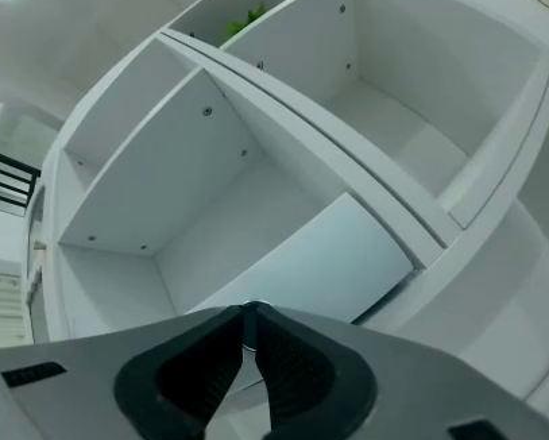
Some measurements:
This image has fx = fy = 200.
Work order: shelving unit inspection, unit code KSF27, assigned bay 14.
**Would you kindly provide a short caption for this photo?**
Gripper facing white shelving compartments

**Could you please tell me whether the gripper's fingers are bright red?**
No, the gripper's fingers are black.

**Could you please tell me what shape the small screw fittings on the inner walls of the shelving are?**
The small screw fittings are round.

**Let me know the depth of the tilted panel at [317, 255]. Measure in inches.**
I'd say 4.6 inches.

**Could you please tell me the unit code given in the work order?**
The unit code in the work order is KSF27.

